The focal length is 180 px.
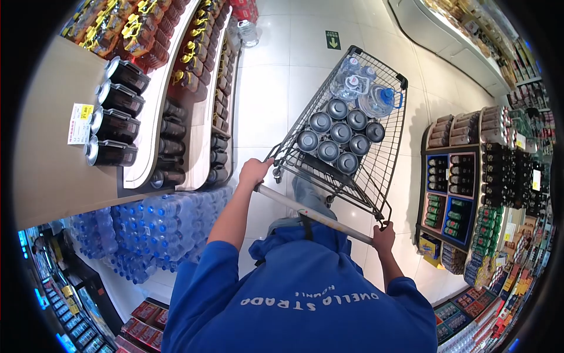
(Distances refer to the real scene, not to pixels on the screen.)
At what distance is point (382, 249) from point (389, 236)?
2.29 inches

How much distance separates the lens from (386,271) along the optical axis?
1.550 ft

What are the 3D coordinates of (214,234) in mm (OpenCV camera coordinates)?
(-168, 114, 380)

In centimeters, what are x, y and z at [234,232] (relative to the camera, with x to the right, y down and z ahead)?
(-12.4, 11.1, 39.3)

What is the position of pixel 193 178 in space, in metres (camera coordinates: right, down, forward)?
(-0.564, -0.036, 0.973)

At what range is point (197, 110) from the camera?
3.091ft

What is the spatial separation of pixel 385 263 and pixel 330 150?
518mm

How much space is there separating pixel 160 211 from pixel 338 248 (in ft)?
2.31

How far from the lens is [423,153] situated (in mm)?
1405

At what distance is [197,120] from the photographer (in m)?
0.95

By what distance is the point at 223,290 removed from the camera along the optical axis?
26.2 cm

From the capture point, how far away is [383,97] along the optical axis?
0.66m

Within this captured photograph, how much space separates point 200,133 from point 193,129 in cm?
6.0

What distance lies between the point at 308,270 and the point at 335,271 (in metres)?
0.05

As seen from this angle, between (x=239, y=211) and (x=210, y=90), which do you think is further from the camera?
(x=210, y=90)

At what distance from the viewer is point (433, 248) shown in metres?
1.21

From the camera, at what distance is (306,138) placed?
0.80 metres

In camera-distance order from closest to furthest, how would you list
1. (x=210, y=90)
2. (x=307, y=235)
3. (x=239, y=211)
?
(x=239, y=211)
(x=307, y=235)
(x=210, y=90)

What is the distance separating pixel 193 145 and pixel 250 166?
657mm

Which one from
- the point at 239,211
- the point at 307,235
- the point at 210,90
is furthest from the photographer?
the point at 210,90

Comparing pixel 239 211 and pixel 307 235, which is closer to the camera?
pixel 239 211

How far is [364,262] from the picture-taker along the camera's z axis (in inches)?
61.09
